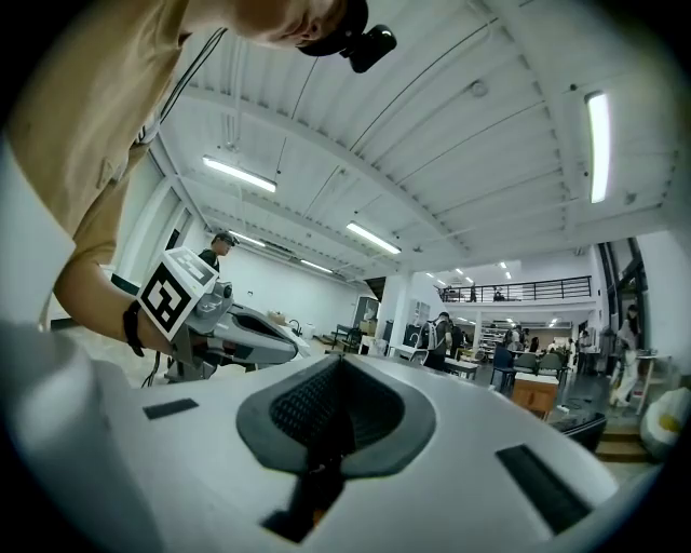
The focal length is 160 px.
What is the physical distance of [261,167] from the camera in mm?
2071

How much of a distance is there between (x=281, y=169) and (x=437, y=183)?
2.158 metres

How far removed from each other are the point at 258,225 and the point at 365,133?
3632 mm

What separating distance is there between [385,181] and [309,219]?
6.248 ft

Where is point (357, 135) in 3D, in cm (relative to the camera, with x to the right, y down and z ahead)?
(13.1, -146.5, 140.3)

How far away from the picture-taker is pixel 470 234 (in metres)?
2.394

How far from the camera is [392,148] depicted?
146.0cm

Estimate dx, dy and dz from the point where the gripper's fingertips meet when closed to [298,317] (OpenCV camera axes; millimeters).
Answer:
(-1477, 1278, 4855)

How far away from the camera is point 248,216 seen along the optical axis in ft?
11.857

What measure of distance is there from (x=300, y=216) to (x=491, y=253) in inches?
151.98

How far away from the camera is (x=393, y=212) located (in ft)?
8.098

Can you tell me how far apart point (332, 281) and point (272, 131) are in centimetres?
430.7

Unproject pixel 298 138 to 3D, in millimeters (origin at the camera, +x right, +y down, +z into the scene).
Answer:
(-493, -1434, 1387)

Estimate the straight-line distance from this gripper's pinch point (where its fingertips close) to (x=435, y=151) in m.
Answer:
2.050

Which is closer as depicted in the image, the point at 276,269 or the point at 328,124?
the point at 328,124

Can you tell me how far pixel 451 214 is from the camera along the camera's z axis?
2123 millimetres

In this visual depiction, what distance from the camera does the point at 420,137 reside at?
1.244 m

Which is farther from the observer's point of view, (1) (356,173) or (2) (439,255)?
(2) (439,255)

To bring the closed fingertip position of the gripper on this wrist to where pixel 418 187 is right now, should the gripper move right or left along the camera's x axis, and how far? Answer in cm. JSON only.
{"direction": "right", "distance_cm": 95.7}

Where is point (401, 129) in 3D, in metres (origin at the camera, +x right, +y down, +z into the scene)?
(0.538, -1.411, 1.219)

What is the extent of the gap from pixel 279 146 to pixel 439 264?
3.735 meters

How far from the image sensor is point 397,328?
3638mm

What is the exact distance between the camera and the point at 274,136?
1.535 m

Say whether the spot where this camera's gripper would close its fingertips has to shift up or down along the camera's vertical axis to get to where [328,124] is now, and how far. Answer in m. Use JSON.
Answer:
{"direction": "up", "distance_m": 1.618}

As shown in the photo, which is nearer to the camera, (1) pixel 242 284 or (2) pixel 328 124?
(2) pixel 328 124

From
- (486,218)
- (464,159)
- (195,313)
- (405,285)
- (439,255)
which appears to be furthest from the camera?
(405,285)

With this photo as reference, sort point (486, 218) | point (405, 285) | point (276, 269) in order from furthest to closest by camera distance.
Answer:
1. point (276, 269)
2. point (405, 285)
3. point (486, 218)
